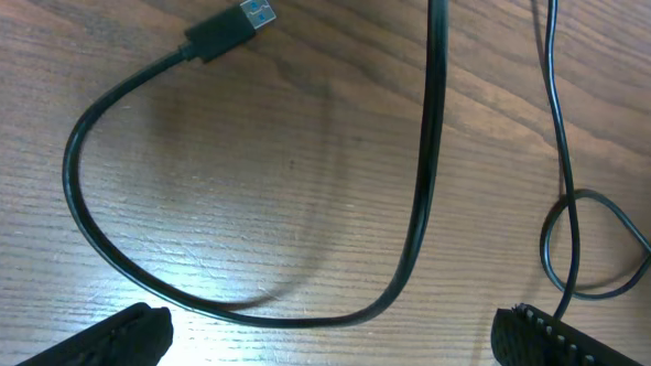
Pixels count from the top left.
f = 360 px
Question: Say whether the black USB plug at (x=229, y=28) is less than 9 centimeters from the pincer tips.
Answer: no

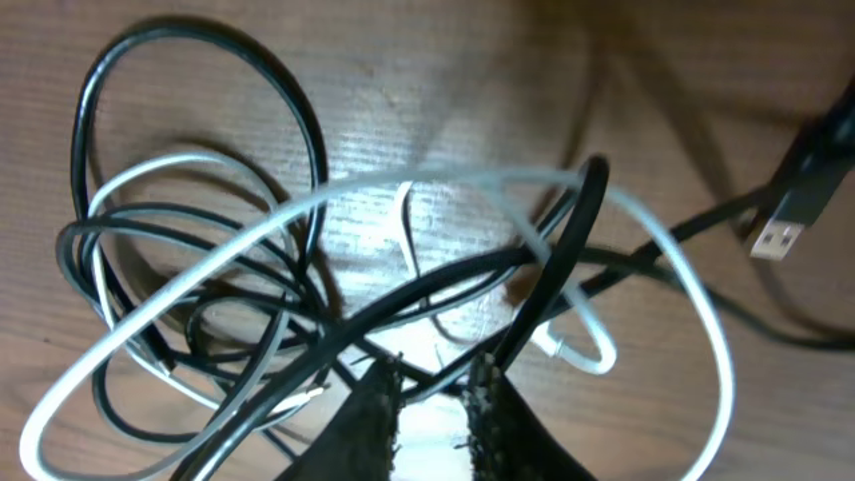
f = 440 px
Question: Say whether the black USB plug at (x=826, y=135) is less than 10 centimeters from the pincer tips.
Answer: no

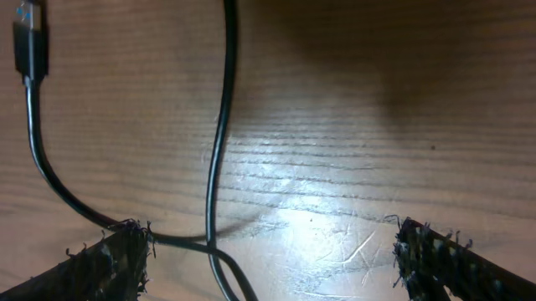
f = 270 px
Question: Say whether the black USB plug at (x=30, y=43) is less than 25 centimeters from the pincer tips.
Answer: yes

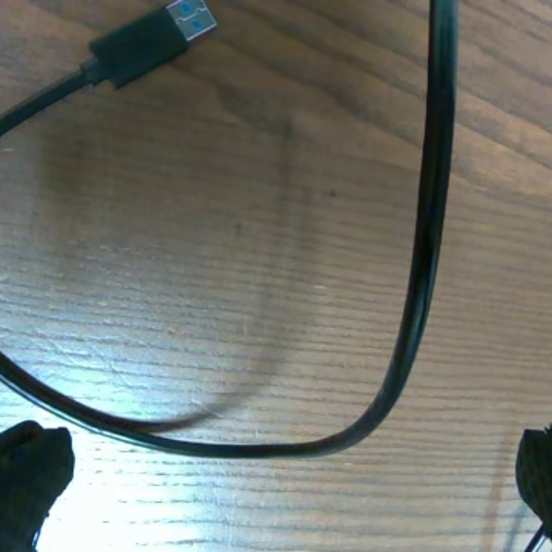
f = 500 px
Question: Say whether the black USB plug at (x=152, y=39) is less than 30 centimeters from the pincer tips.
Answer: yes

